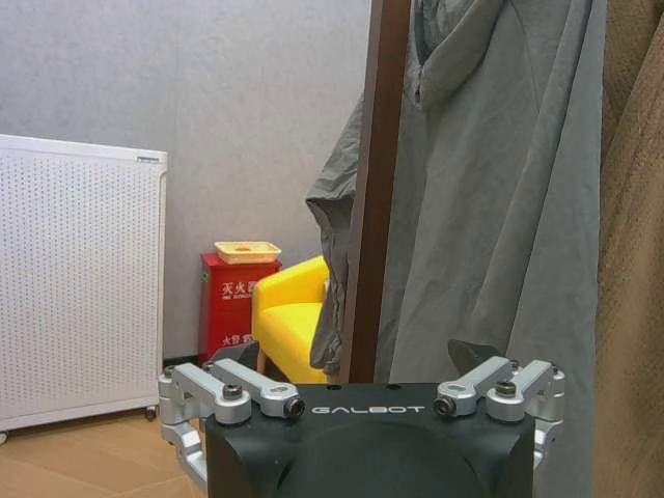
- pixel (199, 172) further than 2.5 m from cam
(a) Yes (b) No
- (b)
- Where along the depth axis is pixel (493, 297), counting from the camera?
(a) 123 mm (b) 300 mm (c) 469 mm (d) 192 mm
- (b)
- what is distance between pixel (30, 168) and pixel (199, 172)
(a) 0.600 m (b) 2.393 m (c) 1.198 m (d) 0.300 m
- (a)
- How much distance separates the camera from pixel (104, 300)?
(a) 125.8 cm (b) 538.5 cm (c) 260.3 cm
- (a)
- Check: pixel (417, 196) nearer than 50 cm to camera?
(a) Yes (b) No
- (a)
